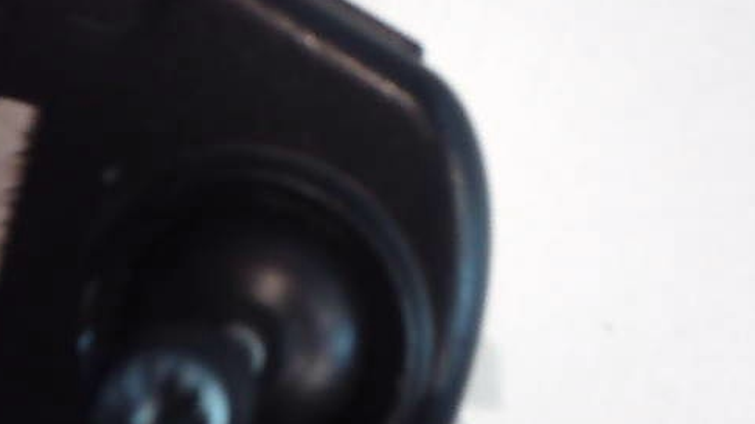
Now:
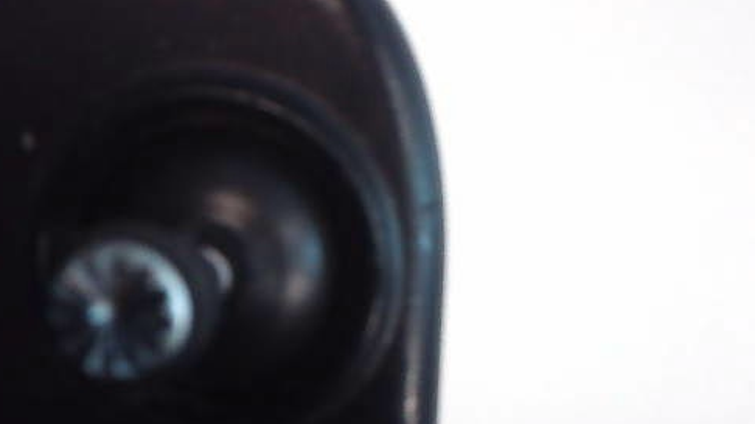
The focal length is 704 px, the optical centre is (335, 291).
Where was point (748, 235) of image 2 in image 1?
out of view
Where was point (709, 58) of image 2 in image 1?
out of view
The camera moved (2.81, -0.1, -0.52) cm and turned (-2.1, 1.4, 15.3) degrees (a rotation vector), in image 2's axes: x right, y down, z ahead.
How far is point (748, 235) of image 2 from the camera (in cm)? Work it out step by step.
Same point in image 1: out of view, so can't triangulate
Depth ≈ 10.4 cm
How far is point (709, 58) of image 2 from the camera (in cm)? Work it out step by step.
Same point in image 1: out of view, so can't triangulate
Depth ≈ 9.8 cm
